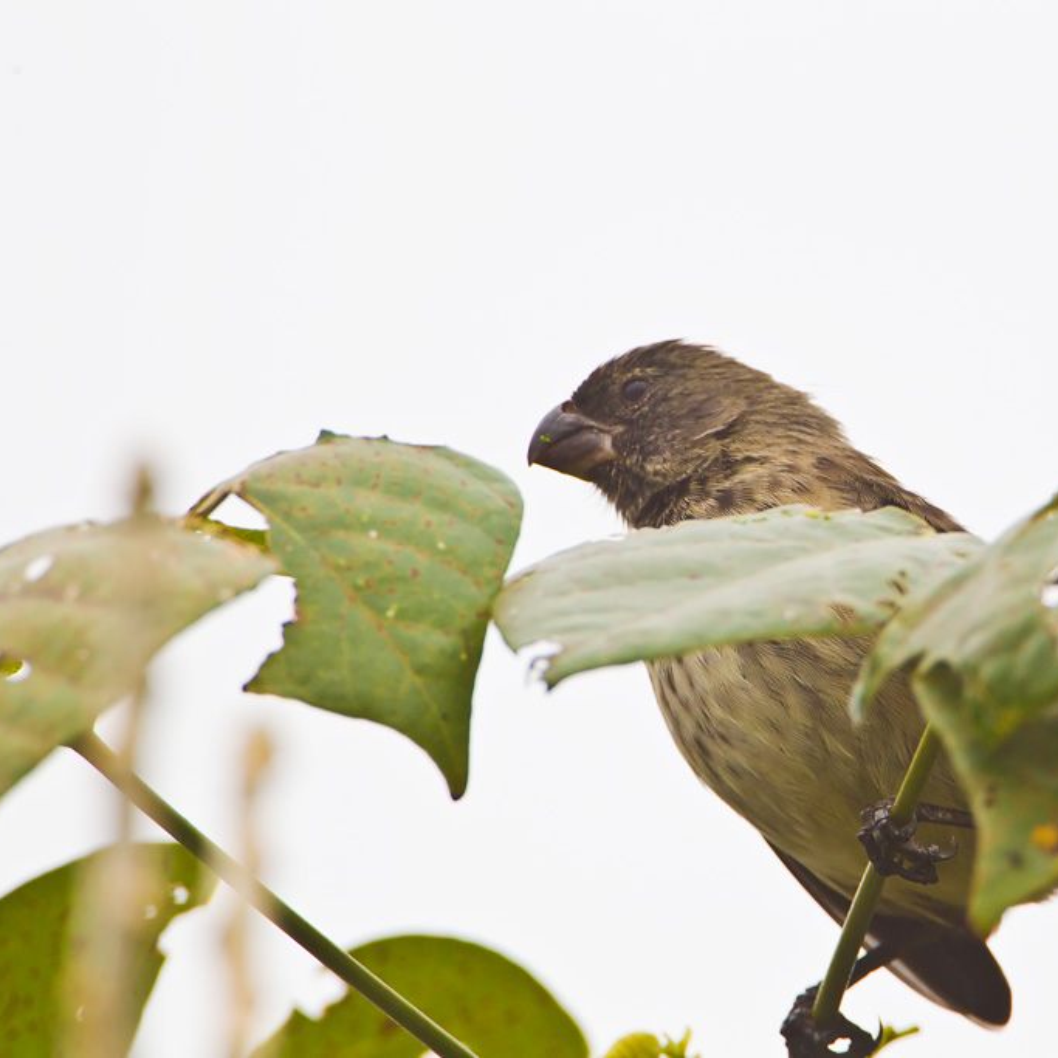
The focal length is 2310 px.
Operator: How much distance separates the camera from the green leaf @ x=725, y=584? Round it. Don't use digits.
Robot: Thirteen inches.
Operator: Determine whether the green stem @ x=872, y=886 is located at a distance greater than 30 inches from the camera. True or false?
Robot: False.
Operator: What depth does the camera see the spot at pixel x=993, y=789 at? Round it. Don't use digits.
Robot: Twelve inches.
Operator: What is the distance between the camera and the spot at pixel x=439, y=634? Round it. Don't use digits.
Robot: Thirteen inches.
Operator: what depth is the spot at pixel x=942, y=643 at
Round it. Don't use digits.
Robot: Twelve inches.
